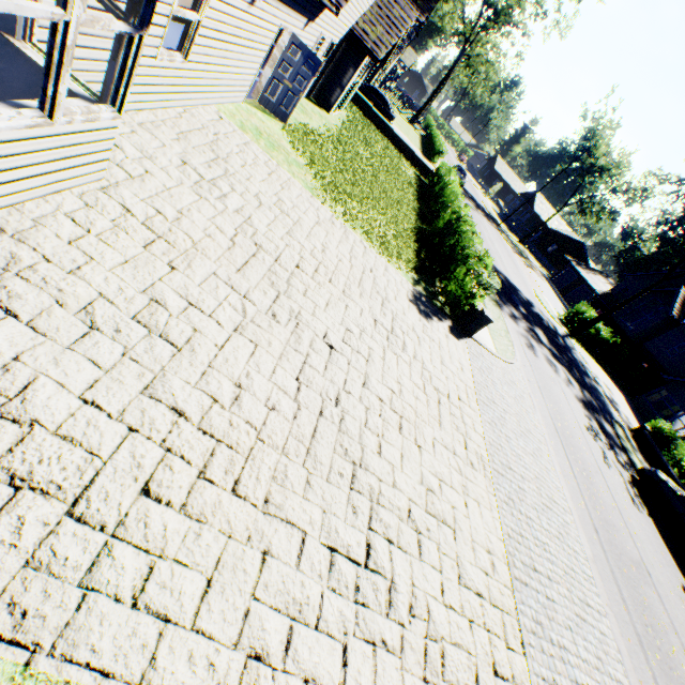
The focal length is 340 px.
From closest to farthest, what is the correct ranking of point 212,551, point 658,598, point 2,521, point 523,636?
1. point 2,521
2. point 212,551
3. point 523,636
4. point 658,598

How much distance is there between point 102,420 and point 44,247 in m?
2.18

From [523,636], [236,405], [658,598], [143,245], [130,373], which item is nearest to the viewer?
[130,373]

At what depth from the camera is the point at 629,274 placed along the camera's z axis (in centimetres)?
3997

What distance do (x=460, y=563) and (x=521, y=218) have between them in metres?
79.5

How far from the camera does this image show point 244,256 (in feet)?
20.2

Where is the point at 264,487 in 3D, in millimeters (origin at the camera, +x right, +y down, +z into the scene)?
(-885, 1653, 3904)

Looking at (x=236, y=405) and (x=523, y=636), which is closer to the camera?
(x=236, y=405)

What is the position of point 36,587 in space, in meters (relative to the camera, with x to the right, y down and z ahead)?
(-2.15, 1.72, 2.40)

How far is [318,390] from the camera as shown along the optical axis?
539 centimetres

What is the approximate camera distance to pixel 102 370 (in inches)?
138

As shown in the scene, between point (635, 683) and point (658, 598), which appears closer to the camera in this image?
point (635, 683)

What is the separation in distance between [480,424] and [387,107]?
28.6 m

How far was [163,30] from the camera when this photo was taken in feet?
18.9

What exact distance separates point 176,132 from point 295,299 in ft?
14.5

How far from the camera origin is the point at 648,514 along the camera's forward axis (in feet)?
44.0

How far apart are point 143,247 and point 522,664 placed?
26.1ft

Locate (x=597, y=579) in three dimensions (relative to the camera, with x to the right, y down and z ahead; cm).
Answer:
(571, 530, 766)

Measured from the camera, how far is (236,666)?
2.85 metres

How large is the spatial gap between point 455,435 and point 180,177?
24.4 feet

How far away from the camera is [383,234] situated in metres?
12.1

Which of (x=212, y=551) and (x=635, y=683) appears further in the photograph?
(x=635, y=683)

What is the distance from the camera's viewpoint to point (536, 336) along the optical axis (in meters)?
19.5
